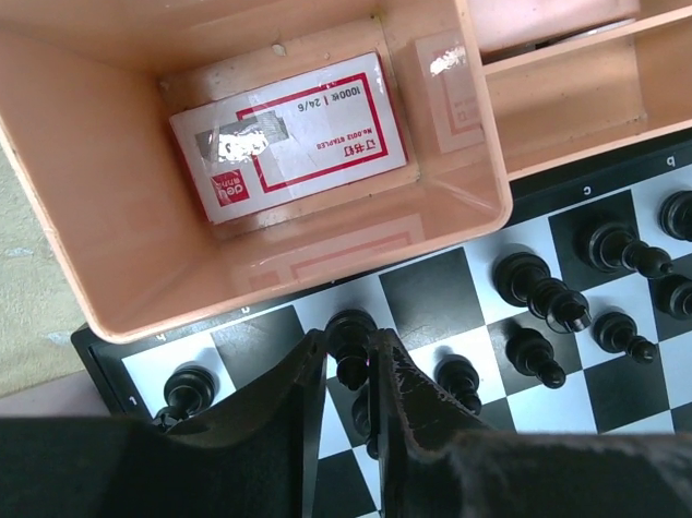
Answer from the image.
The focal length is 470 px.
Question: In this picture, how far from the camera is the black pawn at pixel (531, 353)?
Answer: Approximately 171 mm

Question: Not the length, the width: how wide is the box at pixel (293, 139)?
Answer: Approximately 36 mm

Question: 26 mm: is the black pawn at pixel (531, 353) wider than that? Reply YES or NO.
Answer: NO

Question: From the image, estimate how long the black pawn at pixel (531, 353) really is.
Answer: Approximately 25 mm

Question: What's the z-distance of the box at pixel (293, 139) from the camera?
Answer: Approximately 150 mm

